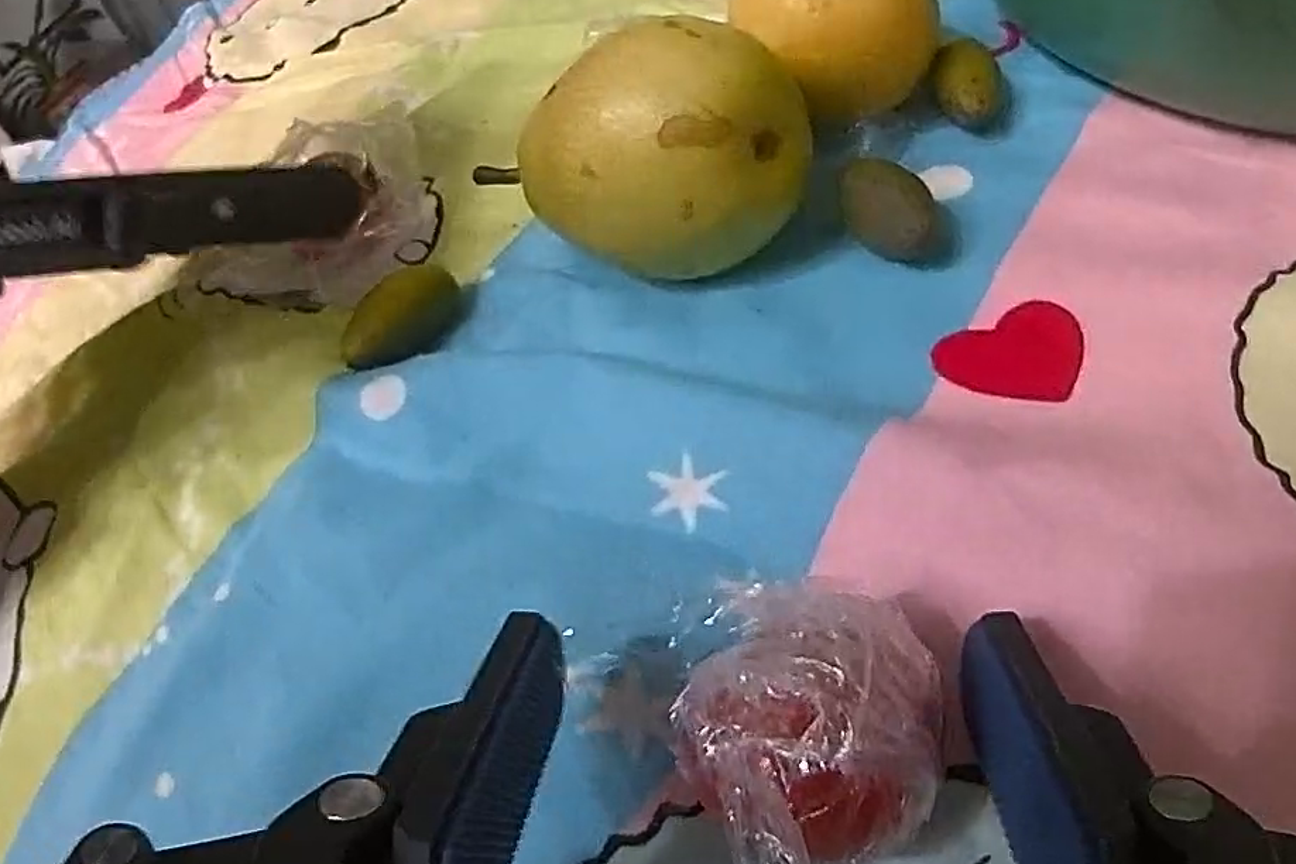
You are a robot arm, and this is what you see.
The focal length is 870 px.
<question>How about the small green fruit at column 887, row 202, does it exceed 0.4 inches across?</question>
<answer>yes</answer>
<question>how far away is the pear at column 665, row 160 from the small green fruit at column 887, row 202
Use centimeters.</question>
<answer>My estimate is 4.6 centimeters.</answer>
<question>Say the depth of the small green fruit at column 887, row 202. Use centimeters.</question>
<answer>Roughly 17.2 centimeters from the viewpoint.</answer>
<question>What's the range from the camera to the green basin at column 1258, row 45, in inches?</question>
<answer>I'd estimate 6.1 inches.</answer>
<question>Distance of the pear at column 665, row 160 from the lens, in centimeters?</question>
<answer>15.8 centimeters, roughly.</answer>
